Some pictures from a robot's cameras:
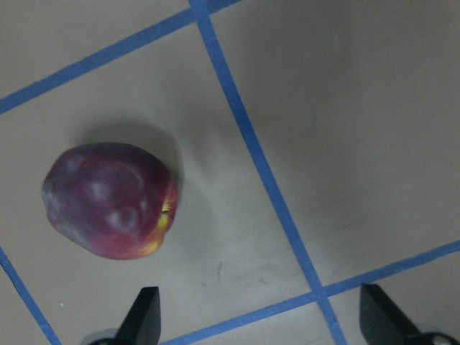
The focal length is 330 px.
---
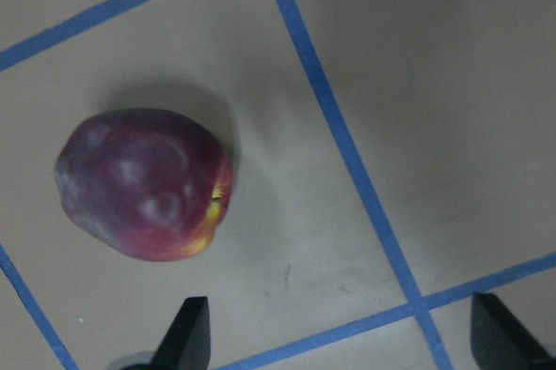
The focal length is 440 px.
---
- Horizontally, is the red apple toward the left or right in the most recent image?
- left
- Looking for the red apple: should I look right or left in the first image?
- left
